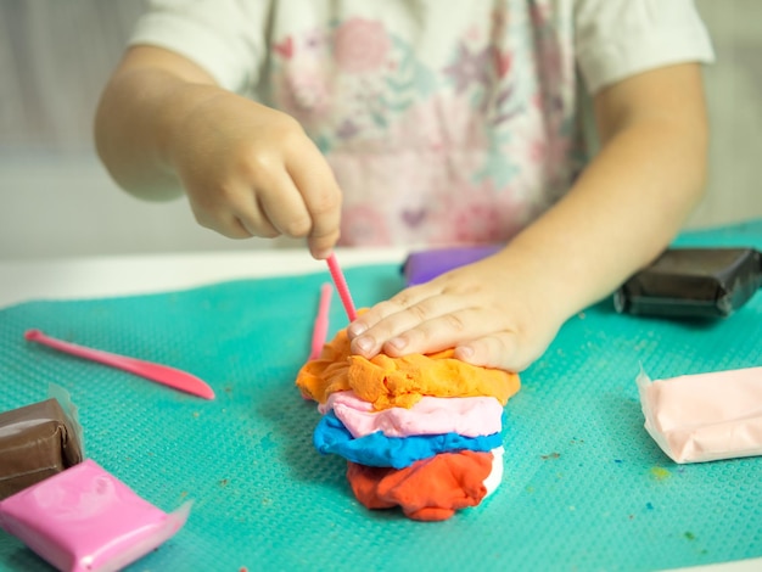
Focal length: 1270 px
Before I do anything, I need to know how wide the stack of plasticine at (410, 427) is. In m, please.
0.088 m
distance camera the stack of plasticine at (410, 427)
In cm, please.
49.5 cm
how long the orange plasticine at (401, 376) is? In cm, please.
9.0 cm
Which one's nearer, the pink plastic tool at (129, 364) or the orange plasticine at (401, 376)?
The orange plasticine
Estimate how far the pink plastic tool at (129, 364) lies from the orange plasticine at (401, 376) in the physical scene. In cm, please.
15.4 cm
